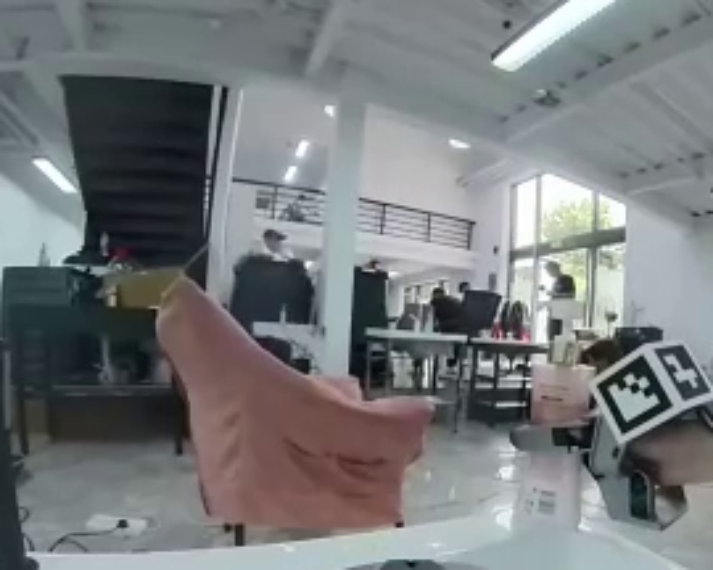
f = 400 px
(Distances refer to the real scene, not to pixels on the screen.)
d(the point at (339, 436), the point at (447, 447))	6.8ft
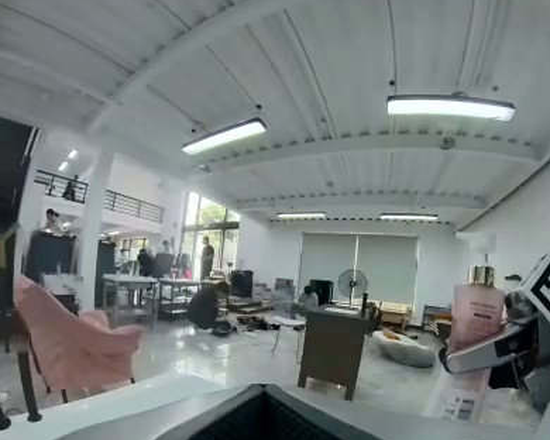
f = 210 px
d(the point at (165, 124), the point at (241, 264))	13.0ft
